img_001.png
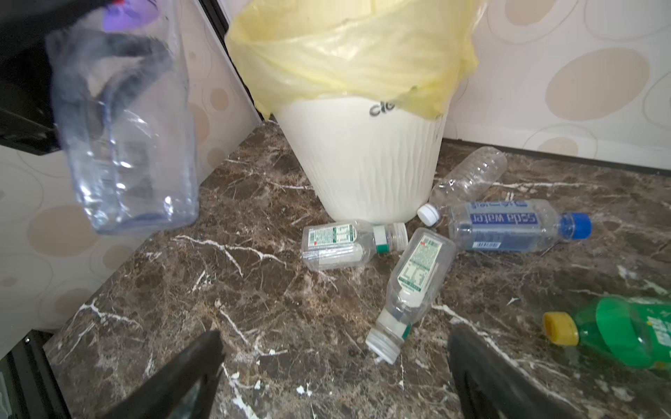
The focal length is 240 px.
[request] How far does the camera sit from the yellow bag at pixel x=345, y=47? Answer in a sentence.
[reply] The depth is 7 inches.
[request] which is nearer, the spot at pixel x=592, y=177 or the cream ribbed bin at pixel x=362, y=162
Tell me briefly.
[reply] Should be the cream ribbed bin at pixel x=362, y=162.
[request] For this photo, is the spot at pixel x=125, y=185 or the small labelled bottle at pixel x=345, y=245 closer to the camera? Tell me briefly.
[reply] The spot at pixel x=125, y=185.
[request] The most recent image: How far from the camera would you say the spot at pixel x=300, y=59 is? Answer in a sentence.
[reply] Its depth is about 7 inches.
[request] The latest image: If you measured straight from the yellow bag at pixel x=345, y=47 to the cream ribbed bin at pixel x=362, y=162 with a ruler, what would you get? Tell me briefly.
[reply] Straight line: 5 inches.
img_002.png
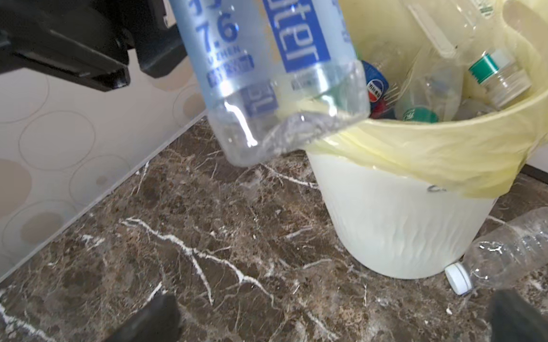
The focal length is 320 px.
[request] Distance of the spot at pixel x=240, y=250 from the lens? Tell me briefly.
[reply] About 20 inches.
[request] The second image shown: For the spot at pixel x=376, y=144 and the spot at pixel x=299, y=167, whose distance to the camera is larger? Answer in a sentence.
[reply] The more distant is the spot at pixel x=299, y=167.
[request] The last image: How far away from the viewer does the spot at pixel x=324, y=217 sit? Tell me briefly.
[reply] About 20 inches from the camera.
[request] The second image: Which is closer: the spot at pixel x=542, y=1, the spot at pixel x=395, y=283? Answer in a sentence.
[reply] The spot at pixel x=542, y=1 is in front.
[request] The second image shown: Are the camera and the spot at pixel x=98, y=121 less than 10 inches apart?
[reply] nope
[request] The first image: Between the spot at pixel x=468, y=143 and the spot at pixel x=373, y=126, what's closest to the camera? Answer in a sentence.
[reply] It looks like the spot at pixel x=373, y=126 is nearer.
